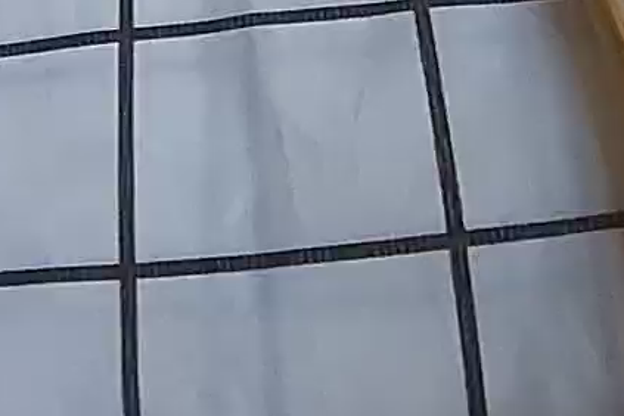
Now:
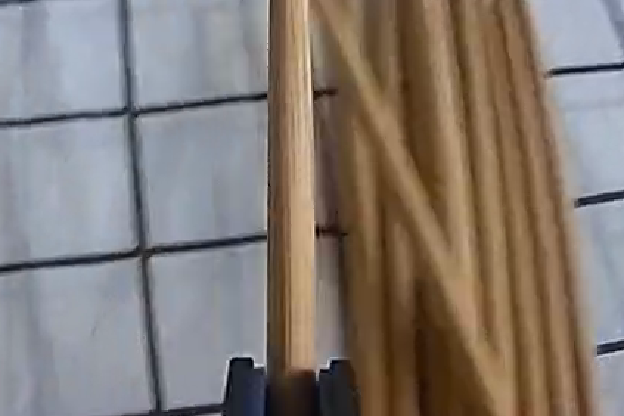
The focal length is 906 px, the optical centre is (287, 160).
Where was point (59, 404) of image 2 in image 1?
[293, 221]
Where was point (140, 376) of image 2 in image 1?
[427, 172]
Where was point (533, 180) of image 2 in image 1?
out of view
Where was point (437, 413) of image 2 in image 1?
out of view
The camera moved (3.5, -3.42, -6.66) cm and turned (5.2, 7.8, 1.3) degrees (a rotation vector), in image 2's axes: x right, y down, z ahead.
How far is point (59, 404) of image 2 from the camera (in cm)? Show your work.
Same point in image 1: (293, 221)
Lens distortion: too large to triangulate
Depth by eye ≈ 19.4 cm
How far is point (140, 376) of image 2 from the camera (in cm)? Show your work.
Same point in image 1: (427, 172)
Lens distortion: too large to triangulate
Depth by eye ≈ 19.8 cm
